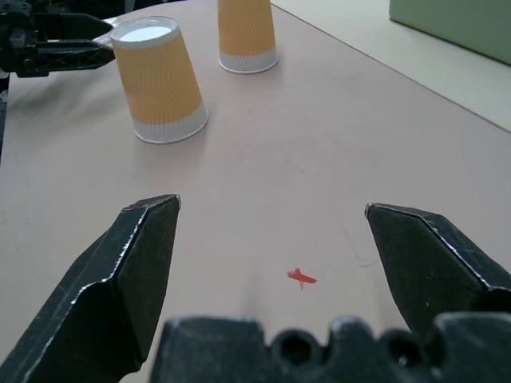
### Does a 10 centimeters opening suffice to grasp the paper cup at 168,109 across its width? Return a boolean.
true

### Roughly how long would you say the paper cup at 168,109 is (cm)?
about 10 centimeters

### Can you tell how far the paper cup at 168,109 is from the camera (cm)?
about 26 centimeters

